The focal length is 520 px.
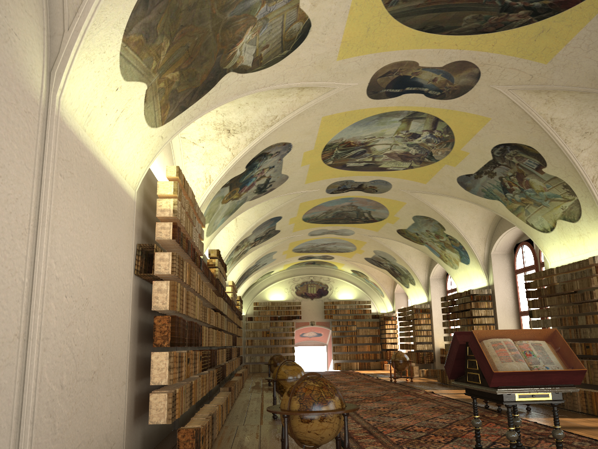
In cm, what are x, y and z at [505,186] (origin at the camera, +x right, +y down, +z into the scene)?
(628, -148, 1576)

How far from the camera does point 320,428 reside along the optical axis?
6.69 metres

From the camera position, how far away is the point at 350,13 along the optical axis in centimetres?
864

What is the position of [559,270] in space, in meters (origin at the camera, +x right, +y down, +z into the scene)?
(7.32, 1.01, 14.56)

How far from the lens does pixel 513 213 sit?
16.7m

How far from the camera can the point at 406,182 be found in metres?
18.3

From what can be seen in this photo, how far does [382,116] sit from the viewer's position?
13209 millimetres

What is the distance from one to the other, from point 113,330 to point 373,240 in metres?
21.7

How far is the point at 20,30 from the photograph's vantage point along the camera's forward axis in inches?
173

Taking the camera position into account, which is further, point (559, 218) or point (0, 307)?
point (559, 218)

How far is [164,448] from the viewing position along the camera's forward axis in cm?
955

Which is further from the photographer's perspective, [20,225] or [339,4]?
[339,4]

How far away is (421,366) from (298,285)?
11.6 m

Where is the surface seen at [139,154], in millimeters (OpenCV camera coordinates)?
(-2348, -1187, 7613)

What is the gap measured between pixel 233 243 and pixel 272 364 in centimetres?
683

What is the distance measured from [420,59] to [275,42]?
11.7 ft

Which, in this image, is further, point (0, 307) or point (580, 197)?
point (580, 197)

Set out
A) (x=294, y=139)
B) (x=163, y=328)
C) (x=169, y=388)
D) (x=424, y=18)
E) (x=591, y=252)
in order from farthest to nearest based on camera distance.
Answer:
(x=591, y=252), (x=294, y=139), (x=424, y=18), (x=169, y=388), (x=163, y=328)

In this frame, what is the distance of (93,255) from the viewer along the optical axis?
5.97 metres

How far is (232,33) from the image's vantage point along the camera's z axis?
7.54 metres

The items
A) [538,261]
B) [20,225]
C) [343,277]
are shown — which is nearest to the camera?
[20,225]

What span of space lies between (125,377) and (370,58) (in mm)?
7386

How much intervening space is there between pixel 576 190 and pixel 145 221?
11059 mm
